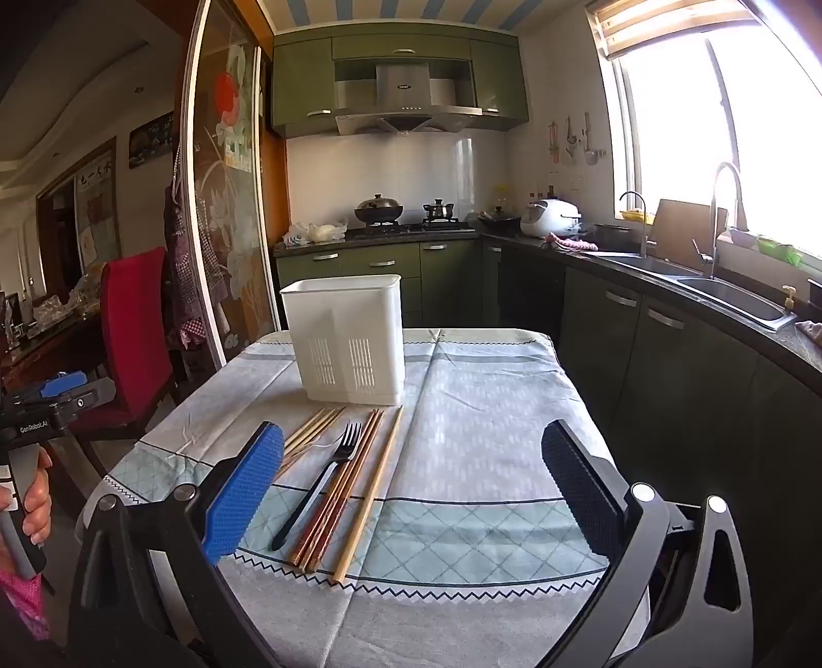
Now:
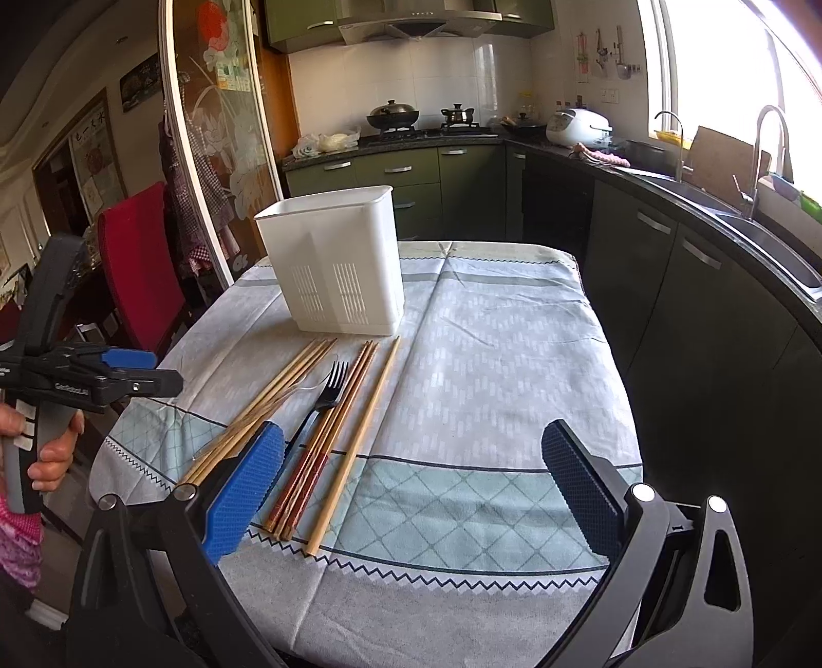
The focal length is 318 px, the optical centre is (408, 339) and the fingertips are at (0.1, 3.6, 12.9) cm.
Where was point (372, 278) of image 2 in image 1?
[382, 353]
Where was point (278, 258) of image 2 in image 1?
[297, 331]
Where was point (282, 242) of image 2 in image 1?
[303, 316]
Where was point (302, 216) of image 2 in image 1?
[323, 294]
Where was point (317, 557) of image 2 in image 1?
[344, 585]
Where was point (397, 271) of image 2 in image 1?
[401, 350]
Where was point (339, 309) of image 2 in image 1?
[349, 380]
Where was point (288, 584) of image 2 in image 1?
[315, 611]
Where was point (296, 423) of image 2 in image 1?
[314, 474]
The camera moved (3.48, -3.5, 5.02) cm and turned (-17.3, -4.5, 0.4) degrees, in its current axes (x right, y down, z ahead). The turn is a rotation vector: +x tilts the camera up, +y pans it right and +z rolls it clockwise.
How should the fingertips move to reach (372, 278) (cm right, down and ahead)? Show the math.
Match in image 1: (382, 353)
Lens distortion: small
Corrected for the turn = (382, 353) rotated by (17.3, 4.5, -0.4) degrees = (407, 255)
Parallax in x = 407 − 372 = 35 px
Pixels from centre = 407 − 408 = -1 px
Depth = (focal length × move right − pixels from centre × move ahead) / parallax = (318 × 3.48 − (-1) × 5.02) / 35 = (1106.64 − (-5.02)) / 35 = 1111.66 / 35 = 31.8 cm
Right of the camera ≈ -3.7 cm
Down from the camera ≈ -6.3 cm
Offset = (right, down, depth) − fingertips = (-3.7, -6.3, 31.8) − (0.1, 3.6, 12.9) = (-3.8, -9.9, 18.9) cm
Between the fingers? no
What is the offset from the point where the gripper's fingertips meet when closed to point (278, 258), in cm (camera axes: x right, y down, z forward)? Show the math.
Match in image 1: (297, 331)
Lens distortion: too large to triangulate
Depth by eye ≈ 32.0 cm
Right of the camera ≈ -14.3 cm
Down from the camera ≈ -8.9 cm
Offset = (right, down, depth) − fingertips = (-14.3, -8.9, 32.0) − (0.1, 3.6, 12.9) = (-14.4, -12.5, 19.1) cm
Between the fingers? no
